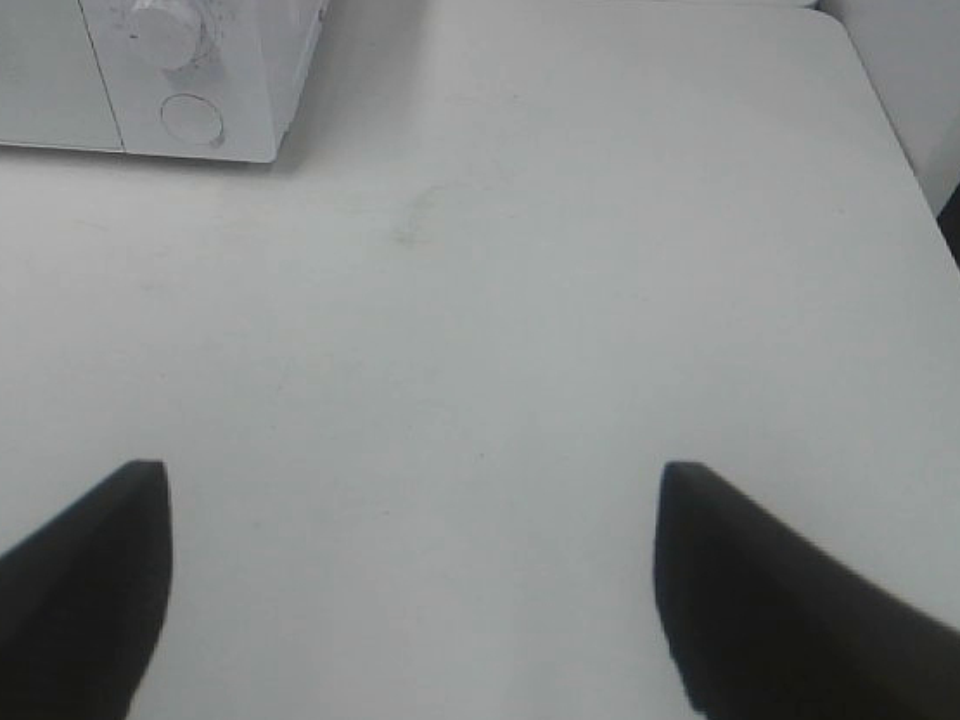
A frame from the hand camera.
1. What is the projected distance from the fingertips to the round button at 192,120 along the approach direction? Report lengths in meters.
about 0.409 m
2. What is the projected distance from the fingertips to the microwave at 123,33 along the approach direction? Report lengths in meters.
about 0.386 m
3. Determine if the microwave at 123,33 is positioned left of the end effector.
yep
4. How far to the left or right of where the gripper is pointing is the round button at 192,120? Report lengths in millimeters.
left by 123 mm
